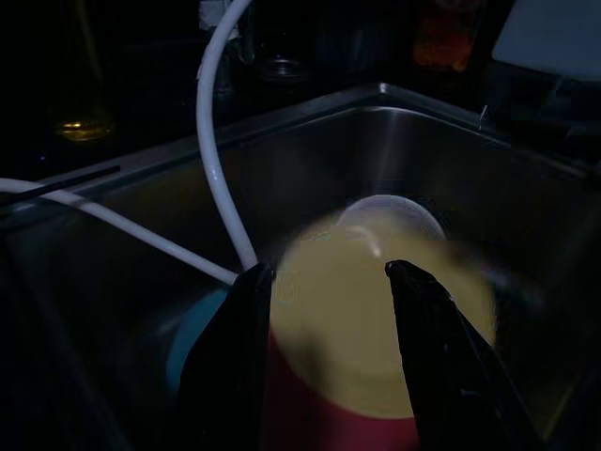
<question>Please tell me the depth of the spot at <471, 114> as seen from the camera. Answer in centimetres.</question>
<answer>Around 51.3 cm.</answer>
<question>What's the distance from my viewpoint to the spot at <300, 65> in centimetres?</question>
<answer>Around 53.1 cm.</answer>
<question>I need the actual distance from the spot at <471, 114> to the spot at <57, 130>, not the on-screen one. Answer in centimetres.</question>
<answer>Around 48.8 cm.</answer>
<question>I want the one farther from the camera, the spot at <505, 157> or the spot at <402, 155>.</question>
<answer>The spot at <402, 155>.</answer>
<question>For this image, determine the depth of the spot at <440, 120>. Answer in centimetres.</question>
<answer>Around 52.7 cm.</answer>
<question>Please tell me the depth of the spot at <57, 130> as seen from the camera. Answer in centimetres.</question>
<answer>Around 35.9 cm.</answer>
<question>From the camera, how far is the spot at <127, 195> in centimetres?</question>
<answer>Around 35.6 cm.</answer>
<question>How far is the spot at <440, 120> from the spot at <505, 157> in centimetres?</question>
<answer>Around 9.9 cm.</answer>
